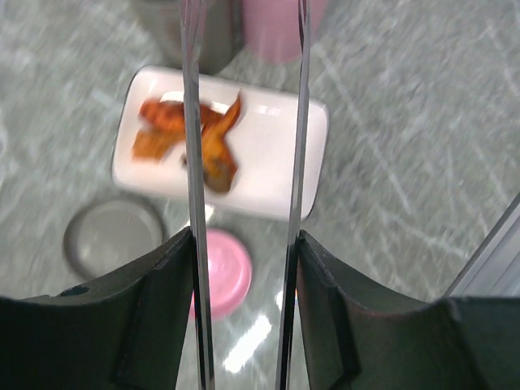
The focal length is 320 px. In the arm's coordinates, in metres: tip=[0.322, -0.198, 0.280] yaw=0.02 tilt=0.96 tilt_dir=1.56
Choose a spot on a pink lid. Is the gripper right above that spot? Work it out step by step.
Pink lid: pixel (230, 270)
Going straight down, the gripper lands at: (247, 225)
Error right in the image: about -0.020 m
Error up in the image: about -0.057 m
Image right, in the arm's axes = (cos(yaw), sin(yaw)) = (cos(0.02), sin(0.02)) = (1.000, 0.020)
Image up, in the arm's axes = (-sin(yaw), cos(yaw)) = (-0.020, 1.000)
Move = error right * image right + error up * image up = -0.020 * (1.000, 0.020) + (-0.057) * (-0.020, 1.000) = (-0.019, -0.057) m
New position = tip + move = (0.322, -0.198) + (-0.019, -0.057) = (0.303, -0.255) m
Distance to move = sqrt((-0.019)^2 + (-0.057)^2) = 0.060 m
Lined up (within 0.02 m)? 0.060 >= 0.02, so no
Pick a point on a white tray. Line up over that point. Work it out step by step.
White tray: pixel (262, 138)
Going straight down, the gripper lands at: (247, 225)
Error right in the image: about 0.019 m
Error up in the image: about 0.113 m
Image right, in the arm's axes = (cos(yaw), sin(yaw)) = (cos(0.02), sin(0.02)) = (1.000, 0.020)
Image up, in the arm's axes = (-sin(yaw), cos(yaw)) = (-0.020, 1.000)
Move = error right * image right + error up * image up = 0.019 * (1.000, 0.020) + 0.113 * (-0.020, 1.000) = (0.017, 0.113) m
New position = tip + move = (0.322, -0.198) + (0.017, 0.113) = (0.339, -0.085) m
Distance to move = sqrt(0.017^2 + 0.113^2) = 0.114 m
Lined up before the move (within 0.02 m)? 0.114 >= 0.02, so no
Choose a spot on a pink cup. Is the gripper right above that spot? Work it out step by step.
Pink cup: pixel (271, 28)
Going straight down, the gripper lands at: (247, 225)
Error right in the image: about 0.024 m
Error up in the image: about 0.219 m
Image right, in the arm's axes = (cos(yaw), sin(yaw)) = (cos(0.02), sin(0.02)) = (1.000, 0.020)
Image up, in the arm's axes = (-sin(yaw), cos(yaw)) = (-0.020, 1.000)
Move = error right * image right + error up * image up = 0.024 * (1.000, 0.020) + 0.219 * (-0.020, 1.000) = (0.020, 0.219) m
New position = tip + move = (0.322, -0.198) + (0.020, 0.219) = (0.342, 0.021) m
Distance to move = sqrt(0.020^2 + 0.219^2) = 0.220 m
Lined up (within 0.02 m)? 0.220 >= 0.02, so no
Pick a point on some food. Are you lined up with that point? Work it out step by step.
Food: pixel (165, 115)
Going straight down, the gripper lands at: (247, 225)
Error right in the image: about -0.096 m
Error up in the image: about 0.127 m
Image right, in the arm's axes = (cos(yaw), sin(yaw)) = (cos(0.02), sin(0.02)) = (1.000, 0.020)
Image up, in the arm's axes = (-sin(yaw), cos(yaw)) = (-0.020, 1.000)
Move = error right * image right + error up * image up = -0.096 * (1.000, 0.020) + 0.127 * (-0.020, 1.000) = (-0.099, 0.125) m
New position = tip + move = (0.322, -0.198) + (-0.099, 0.125) = (0.223, -0.073) m
Distance to move = sqrt((-0.099)^2 + 0.125^2) = 0.159 m
Lined up (within 0.02 m)? 0.159 >= 0.02, so no
